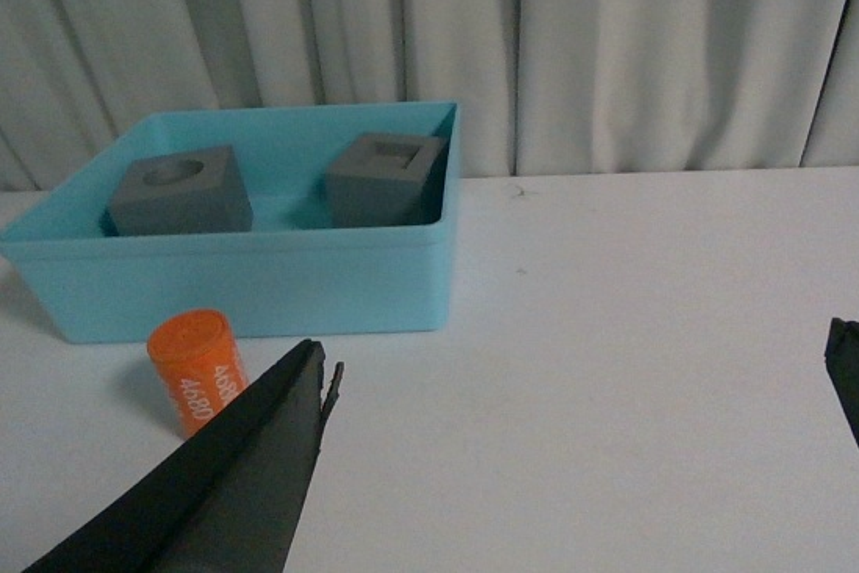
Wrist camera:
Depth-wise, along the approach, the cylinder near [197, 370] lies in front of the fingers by 18.7 centimeters.
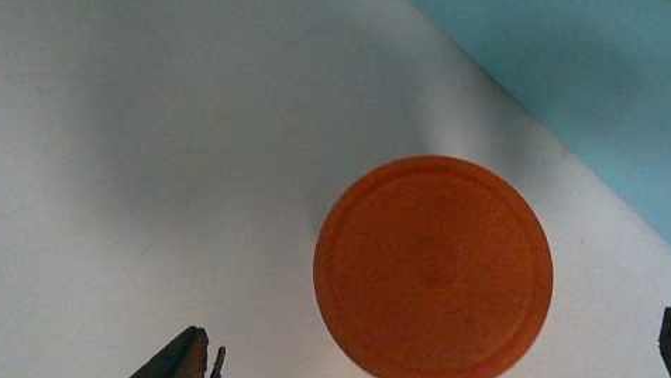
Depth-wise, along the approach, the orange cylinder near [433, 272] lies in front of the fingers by 1.1 centimeters.
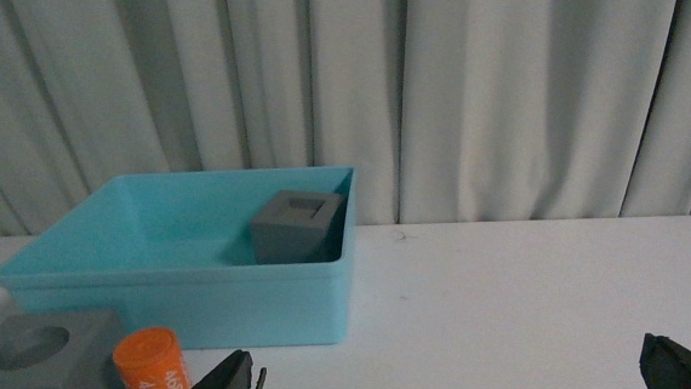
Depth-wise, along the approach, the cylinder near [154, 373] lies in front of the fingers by 18.7 centimeters.
